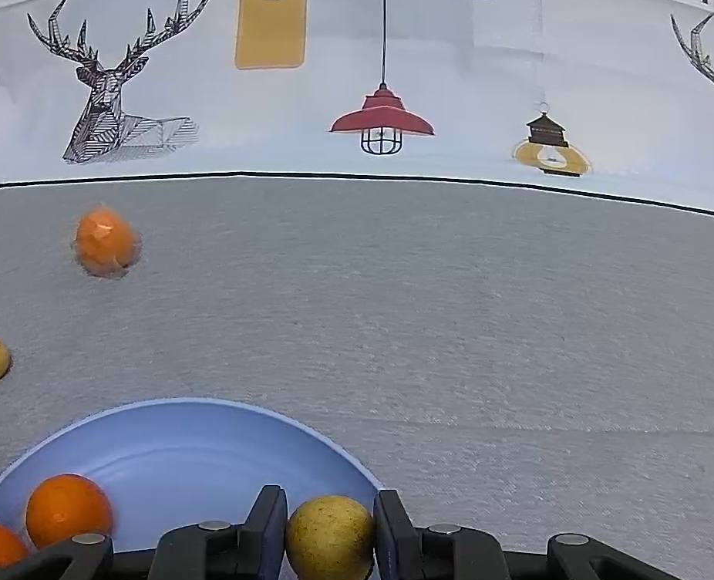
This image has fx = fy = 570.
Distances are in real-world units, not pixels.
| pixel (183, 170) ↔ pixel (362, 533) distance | 345 millimeters |
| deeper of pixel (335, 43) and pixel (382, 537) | pixel (335, 43) |
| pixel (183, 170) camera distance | 407 millimeters |
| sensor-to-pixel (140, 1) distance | 447 millimeters |
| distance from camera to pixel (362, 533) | 116 millimeters |
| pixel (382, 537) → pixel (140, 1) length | 495 millimeters |
